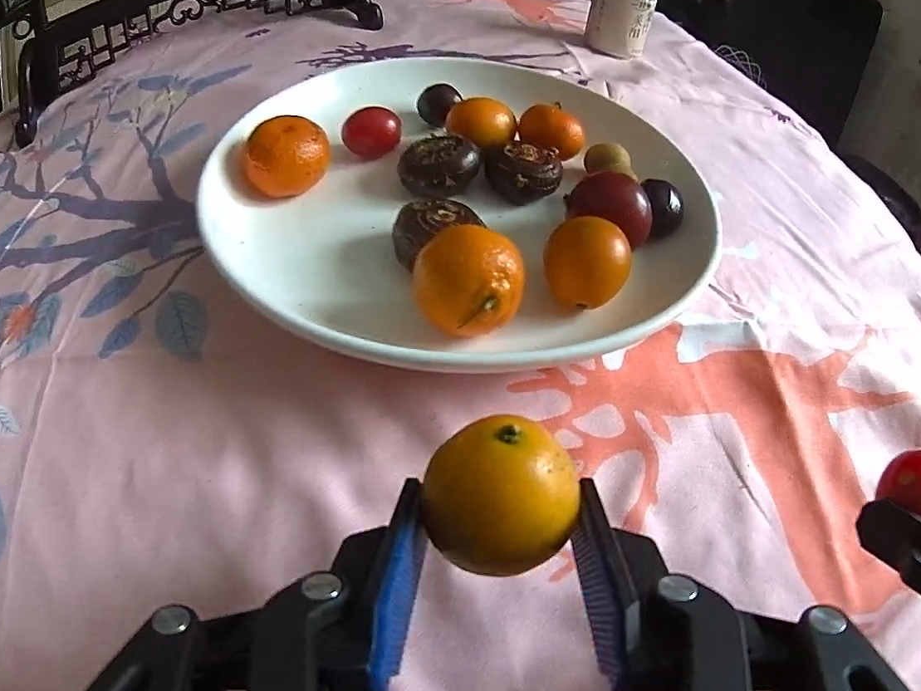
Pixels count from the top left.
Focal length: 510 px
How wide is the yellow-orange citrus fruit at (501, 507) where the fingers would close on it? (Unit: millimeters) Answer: About 35 millimeters, judging by the image.
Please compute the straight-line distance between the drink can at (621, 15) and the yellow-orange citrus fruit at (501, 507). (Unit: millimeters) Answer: Somewhere around 504 millimeters.
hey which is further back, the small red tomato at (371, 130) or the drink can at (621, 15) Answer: It's the drink can.
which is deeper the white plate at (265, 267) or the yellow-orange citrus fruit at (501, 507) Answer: The white plate lies farther out.
